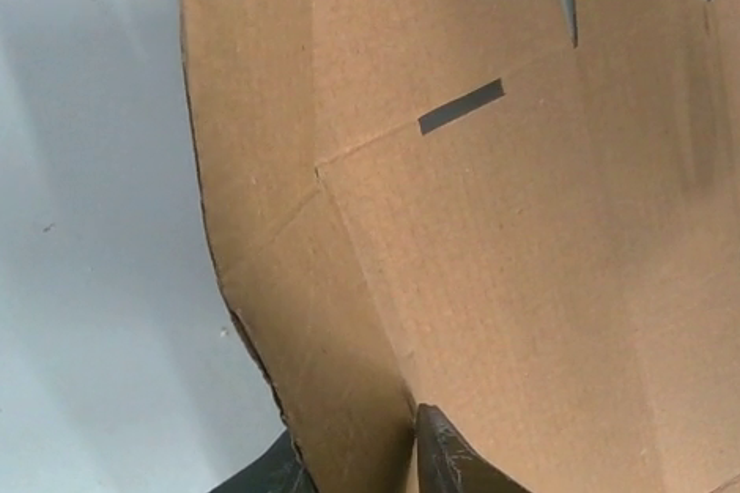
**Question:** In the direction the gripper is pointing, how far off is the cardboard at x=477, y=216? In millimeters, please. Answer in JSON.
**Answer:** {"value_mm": 53}

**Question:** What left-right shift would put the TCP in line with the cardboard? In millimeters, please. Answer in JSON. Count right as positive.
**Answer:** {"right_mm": 32}

